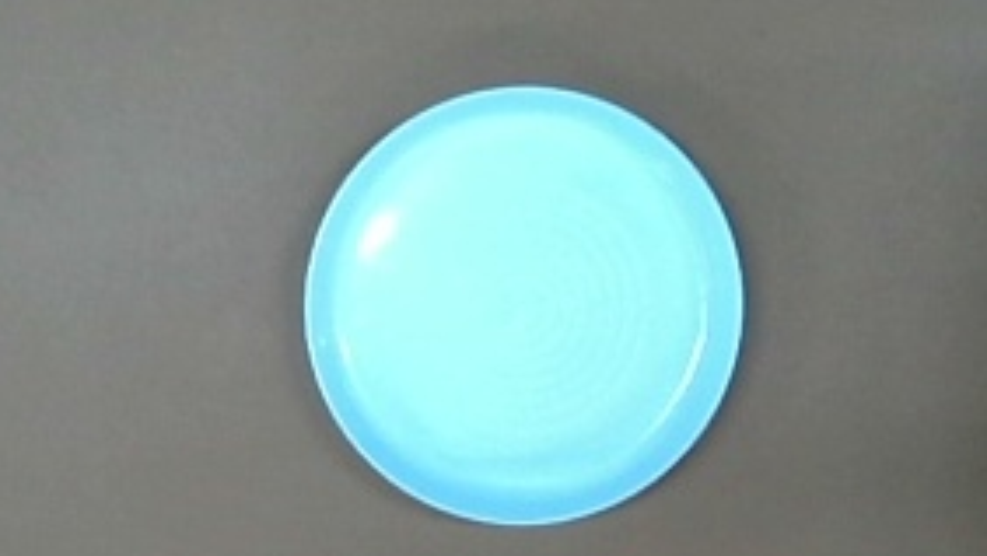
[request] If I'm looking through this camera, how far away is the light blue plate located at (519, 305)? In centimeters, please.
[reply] 59 cm
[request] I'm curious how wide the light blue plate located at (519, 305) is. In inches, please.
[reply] 7 in
